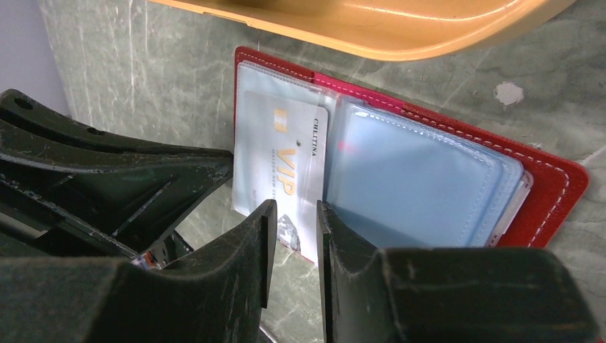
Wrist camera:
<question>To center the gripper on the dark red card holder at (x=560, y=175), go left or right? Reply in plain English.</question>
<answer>Measured against the claw, the dark red card holder lies right.</answer>
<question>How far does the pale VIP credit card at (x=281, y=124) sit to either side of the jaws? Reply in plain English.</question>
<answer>For the fingers to line up with the pale VIP credit card at (x=281, y=124), the hand should shift 8 millimeters to the left.</answer>
